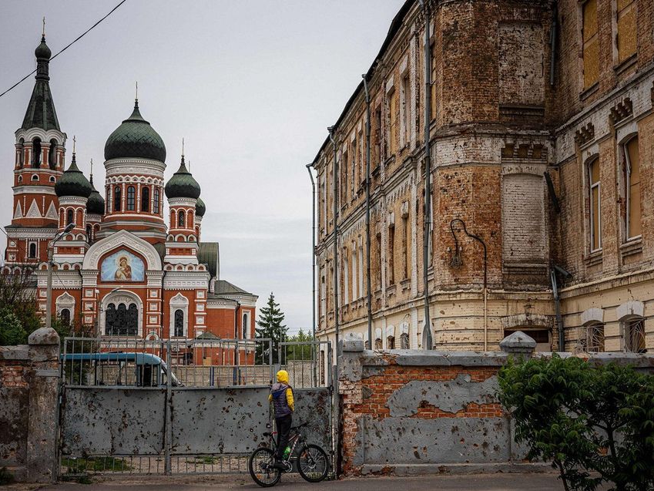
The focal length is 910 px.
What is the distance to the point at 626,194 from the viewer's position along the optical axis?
19.4m

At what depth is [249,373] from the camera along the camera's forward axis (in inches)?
607

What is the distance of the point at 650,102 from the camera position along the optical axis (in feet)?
59.2

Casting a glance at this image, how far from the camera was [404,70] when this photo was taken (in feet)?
93.6

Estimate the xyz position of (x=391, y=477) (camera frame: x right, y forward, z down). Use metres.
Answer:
(1.00, 14.02, 3.58)

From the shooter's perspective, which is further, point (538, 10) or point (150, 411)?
point (538, 10)

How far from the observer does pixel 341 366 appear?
14.3 metres

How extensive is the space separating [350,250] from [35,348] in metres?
24.2

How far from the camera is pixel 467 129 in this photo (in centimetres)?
2280

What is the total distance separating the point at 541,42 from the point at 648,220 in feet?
23.1

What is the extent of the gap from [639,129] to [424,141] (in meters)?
7.12

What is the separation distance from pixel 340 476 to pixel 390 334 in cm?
1548

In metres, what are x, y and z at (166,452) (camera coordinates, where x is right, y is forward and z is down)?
(-2.55, 14.48, 3.29)

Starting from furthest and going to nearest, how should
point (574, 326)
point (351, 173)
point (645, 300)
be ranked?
point (351, 173) → point (574, 326) → point (645, 300)

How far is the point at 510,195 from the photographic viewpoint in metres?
23.0

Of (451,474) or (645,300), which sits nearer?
(451,474)

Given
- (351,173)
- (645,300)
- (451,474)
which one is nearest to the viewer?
(451,474)

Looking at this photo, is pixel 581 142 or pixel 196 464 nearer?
pixel 196 464

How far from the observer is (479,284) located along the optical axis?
2258 cm

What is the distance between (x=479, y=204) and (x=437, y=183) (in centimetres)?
131

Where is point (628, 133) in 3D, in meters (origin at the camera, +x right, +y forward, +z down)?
(6.34, 19.05, -2.35)

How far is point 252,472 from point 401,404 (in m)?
2.55

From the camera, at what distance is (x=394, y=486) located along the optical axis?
1308 cm
